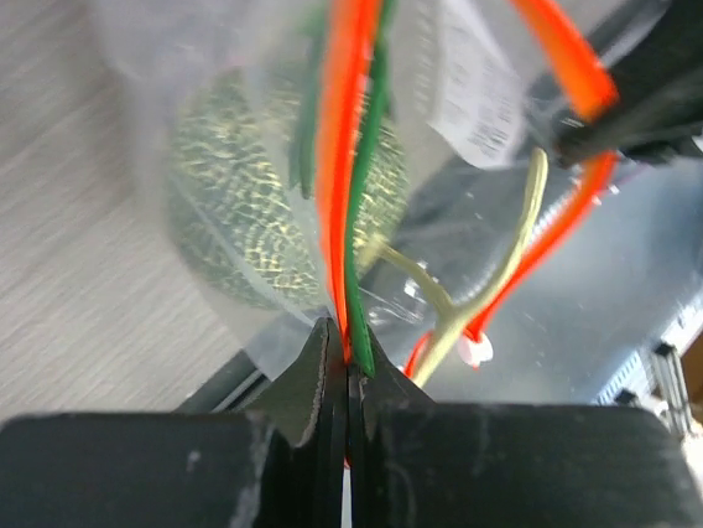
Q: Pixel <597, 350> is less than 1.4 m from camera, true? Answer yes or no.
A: Yes.
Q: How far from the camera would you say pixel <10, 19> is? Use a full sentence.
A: Pixel <10, 19> has a depth from the camera of 0.295 m.
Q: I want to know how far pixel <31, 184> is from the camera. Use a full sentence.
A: The range from the camera to pixel <31, 184> is 0.323 m.
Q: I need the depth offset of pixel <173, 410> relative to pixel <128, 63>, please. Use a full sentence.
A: The difference in camera distance, pixel <173, 410> minus pixel <128, 63>, is 0.085 m.
